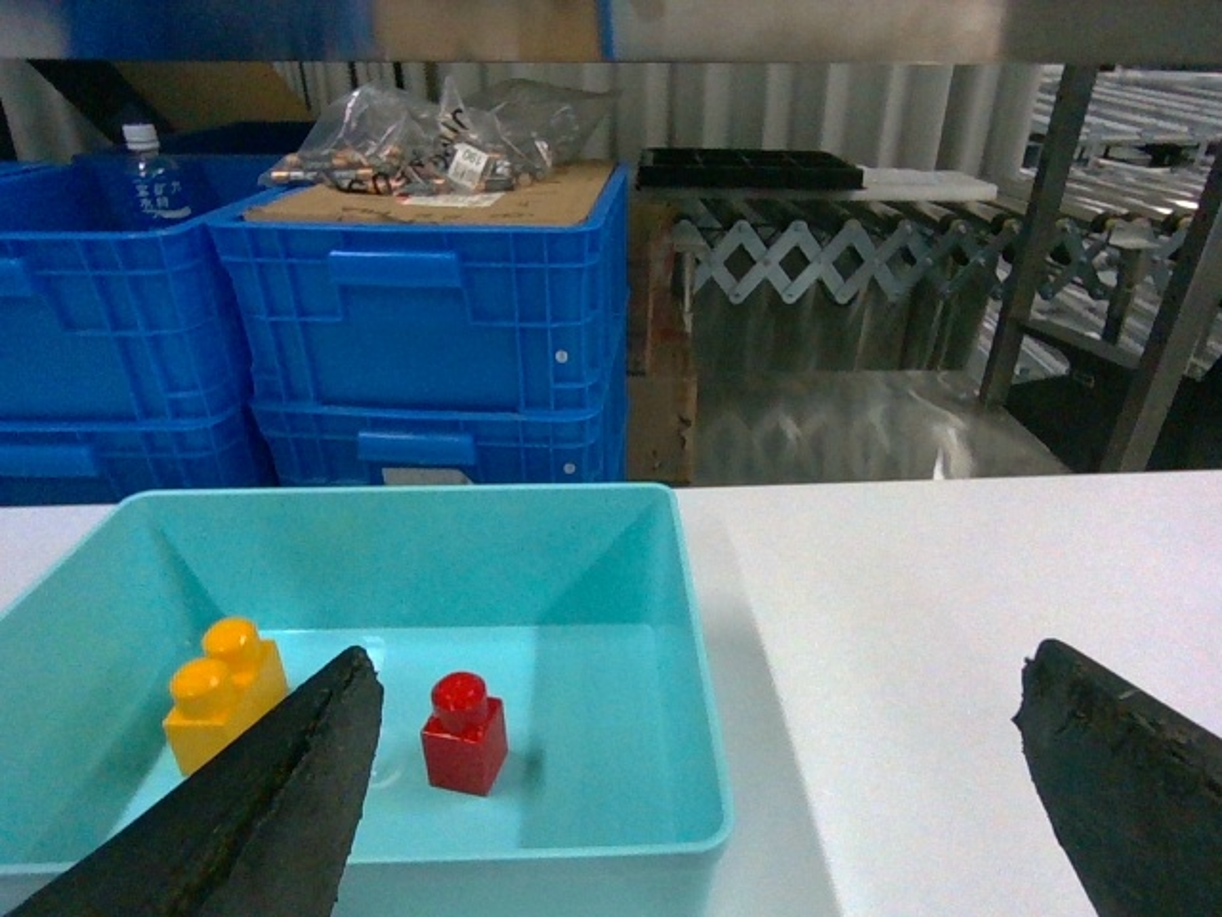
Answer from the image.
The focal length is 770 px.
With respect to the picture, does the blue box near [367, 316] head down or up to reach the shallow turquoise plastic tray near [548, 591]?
Down
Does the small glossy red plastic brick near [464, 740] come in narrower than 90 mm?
Yes
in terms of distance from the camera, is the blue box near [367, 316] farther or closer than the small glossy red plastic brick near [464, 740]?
Farther
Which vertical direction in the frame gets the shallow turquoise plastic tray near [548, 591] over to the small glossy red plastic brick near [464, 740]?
Down
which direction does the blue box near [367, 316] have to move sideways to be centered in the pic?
Right
